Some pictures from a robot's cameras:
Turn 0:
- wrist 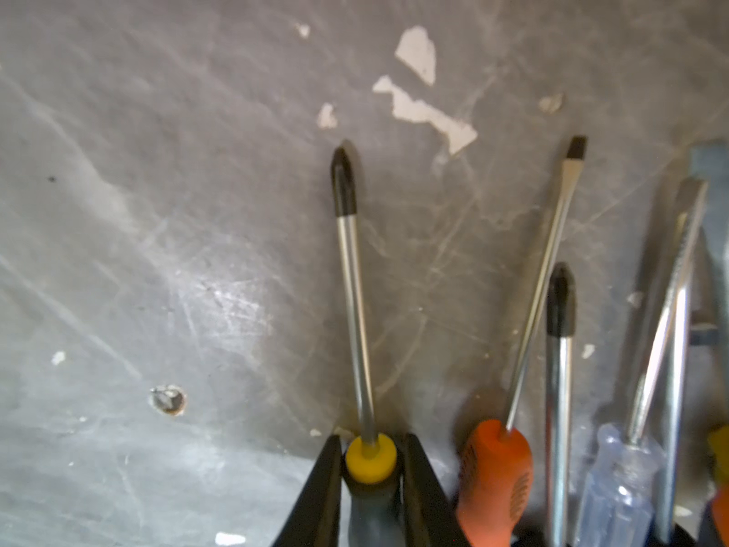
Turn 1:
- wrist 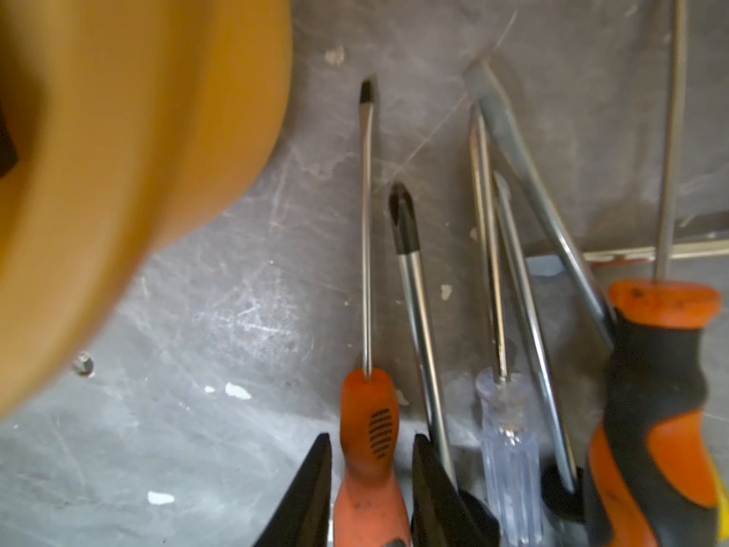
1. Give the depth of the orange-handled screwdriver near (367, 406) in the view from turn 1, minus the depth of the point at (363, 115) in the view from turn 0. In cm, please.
2.2 cm
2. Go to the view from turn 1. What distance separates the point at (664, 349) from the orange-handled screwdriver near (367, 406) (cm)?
7.3 cm
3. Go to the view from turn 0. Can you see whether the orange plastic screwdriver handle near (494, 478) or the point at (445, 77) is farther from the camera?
the orange plastic screwdriver handle near (494, 478)
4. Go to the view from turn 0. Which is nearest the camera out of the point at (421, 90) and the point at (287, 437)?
the point at (421, 90)
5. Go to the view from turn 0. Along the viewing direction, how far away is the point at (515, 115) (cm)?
6.6 cm
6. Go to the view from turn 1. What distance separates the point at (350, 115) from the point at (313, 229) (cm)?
2.9 cm
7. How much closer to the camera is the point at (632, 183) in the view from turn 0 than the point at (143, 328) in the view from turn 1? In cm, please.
2.3 cm
